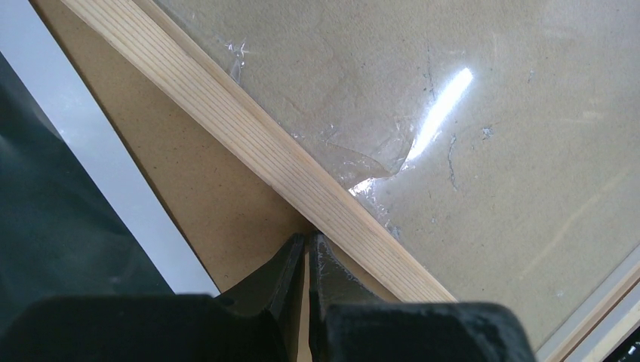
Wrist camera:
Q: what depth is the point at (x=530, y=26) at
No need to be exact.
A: 159 mm
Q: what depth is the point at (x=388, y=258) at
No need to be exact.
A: 155 mm
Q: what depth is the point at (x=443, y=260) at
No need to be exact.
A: 182 mm
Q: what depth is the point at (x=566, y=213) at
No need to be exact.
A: 199 mm
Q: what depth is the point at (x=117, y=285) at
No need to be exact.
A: 135 mm
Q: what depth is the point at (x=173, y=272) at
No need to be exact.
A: 139 mm
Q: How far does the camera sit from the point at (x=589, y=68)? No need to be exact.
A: 175 mm
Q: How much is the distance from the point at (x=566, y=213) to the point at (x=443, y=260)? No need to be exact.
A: 88 mm
